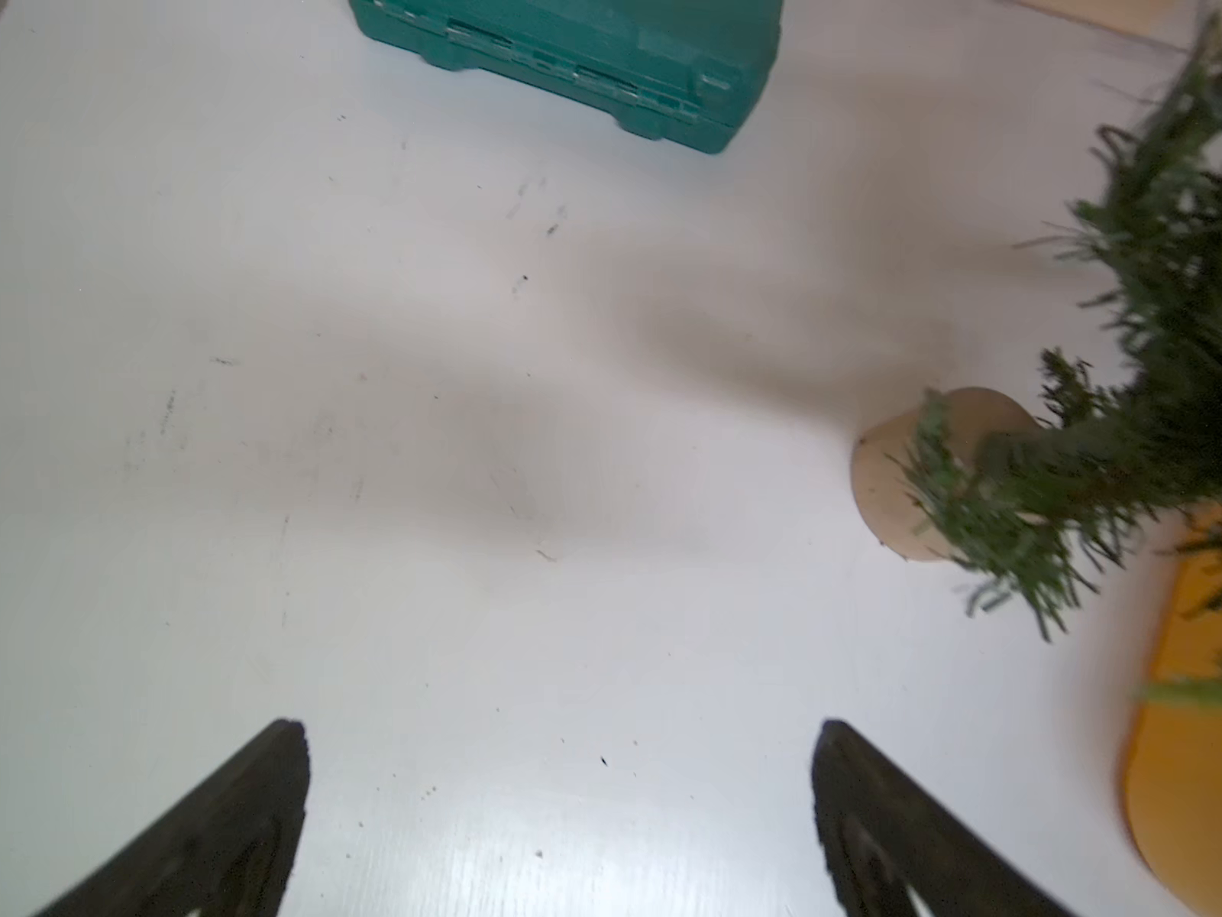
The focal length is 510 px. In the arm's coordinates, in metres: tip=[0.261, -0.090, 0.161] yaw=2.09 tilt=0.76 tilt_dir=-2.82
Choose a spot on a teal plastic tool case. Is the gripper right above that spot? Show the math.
Teal plastic tool case: pixel (662, 62)
Spot straight below the gripper: (503, 666)
Gap right in the picture ≈ 0.071 m
Gap up in the picture ≈ 0.284 m
Picture right, in the arm's axes = (cos(yaw), sin(yaw)) = (cos(2.09), sin(2.09)) = (-0.496, 0.868)
Picture up, in the arm's axes = (-sin(yaw), cos(yaw)) = (-0.868, -0.496)
Move = gap right * picture right + gap up * picture up = 0.071 * (-0.496, 0.868) + 0.284 * (-0.868, -0.496) = (-0.282, -0.079) m
Goal = tip + move = (0.261, -0.090) + (-0.282, -0.079) = (-0.021, -0.169) m
Length of the move = sqrt((-0.282)^2 + (-0.079)^2) = 0.293 m
Lined up (within 0.02 m)? 0.293 >= 0.02, so no
